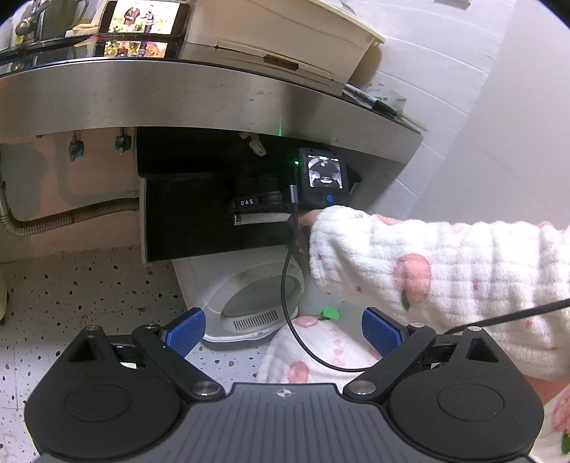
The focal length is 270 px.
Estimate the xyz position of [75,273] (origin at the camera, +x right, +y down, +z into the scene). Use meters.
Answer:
(-0.788, 0.092, 0.761)

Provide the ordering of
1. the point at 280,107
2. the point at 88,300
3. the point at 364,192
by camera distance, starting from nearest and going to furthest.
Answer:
the point at 280,107 < the point at 364,192 < the point at 88,300

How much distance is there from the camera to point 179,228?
44.9cm

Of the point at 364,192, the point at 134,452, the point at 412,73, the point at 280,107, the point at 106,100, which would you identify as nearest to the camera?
the point at 134,452

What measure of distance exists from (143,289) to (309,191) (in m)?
0.79

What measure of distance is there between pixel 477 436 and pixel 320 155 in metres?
0.35

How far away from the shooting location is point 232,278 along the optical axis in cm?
62.7

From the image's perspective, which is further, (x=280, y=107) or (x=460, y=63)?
(x=460, y=63)

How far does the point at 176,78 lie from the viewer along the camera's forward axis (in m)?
0.20

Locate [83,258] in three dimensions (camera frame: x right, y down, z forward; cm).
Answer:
(-78.7, 3.9, 81.5)

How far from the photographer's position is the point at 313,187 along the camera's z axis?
0.33 meters

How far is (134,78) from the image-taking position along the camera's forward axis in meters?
0.18

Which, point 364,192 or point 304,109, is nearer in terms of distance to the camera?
point 304,109

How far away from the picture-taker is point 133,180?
76.6cm

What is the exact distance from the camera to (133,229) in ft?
2.99

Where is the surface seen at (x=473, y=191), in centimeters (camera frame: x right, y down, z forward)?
(34.5, -10.5, 39.3)

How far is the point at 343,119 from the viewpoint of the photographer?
1.130 feet

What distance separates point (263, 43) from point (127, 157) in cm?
56.1

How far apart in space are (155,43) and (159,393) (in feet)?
1.78

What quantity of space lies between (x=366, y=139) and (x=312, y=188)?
16.1 cm

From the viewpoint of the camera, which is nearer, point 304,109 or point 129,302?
point 304,109

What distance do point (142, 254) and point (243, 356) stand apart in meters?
0.52

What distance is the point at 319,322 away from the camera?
365 mm
